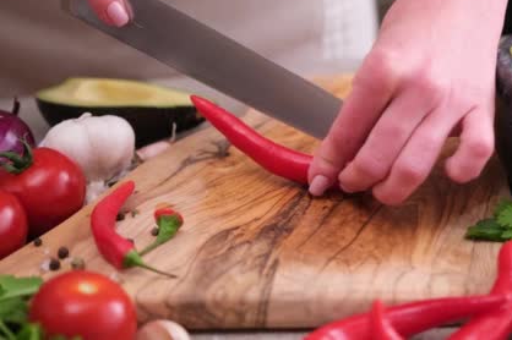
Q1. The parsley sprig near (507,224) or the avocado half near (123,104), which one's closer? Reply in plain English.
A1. The parsley sprig.

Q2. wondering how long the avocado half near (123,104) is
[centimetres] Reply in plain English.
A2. around 10.4 centimetres

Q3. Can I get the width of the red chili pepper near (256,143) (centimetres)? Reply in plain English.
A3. Maybe 1.4 centimetres.

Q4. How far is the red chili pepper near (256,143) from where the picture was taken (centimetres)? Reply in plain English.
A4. Close to 72.0 centimetres.

